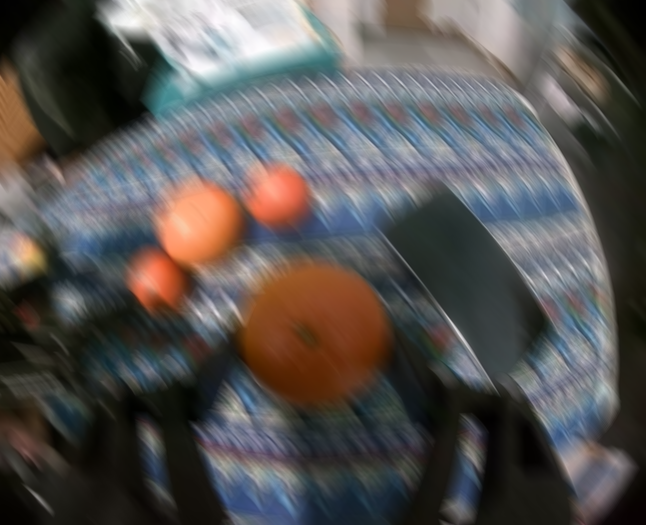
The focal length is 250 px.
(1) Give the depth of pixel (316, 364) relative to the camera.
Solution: 8.1 centimeters
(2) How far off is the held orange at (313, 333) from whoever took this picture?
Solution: 8.2 centimeters
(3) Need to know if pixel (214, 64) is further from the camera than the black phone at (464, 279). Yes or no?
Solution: yes
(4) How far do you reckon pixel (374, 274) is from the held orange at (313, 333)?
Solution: 10.3 centimeters
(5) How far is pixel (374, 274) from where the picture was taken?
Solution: 17.4 centimeters
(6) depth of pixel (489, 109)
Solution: 18.3 centimeters
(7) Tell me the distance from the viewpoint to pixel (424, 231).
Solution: 16.9 centimeters
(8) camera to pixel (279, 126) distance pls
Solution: 21.7 centimeters
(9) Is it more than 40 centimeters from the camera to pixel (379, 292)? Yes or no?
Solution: no
